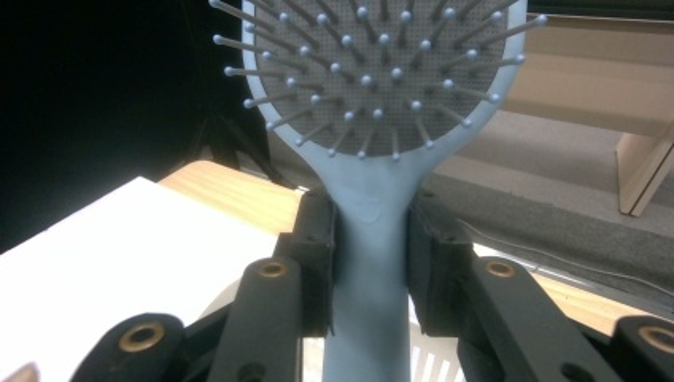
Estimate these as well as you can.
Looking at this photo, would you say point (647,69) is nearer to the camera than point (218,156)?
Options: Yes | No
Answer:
Yes
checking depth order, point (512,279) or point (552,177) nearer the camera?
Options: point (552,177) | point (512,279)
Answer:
point (512,279)
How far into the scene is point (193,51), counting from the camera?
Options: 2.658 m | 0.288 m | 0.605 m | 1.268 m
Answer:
1.268 m
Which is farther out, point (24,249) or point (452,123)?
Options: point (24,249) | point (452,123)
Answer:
point (24,249)
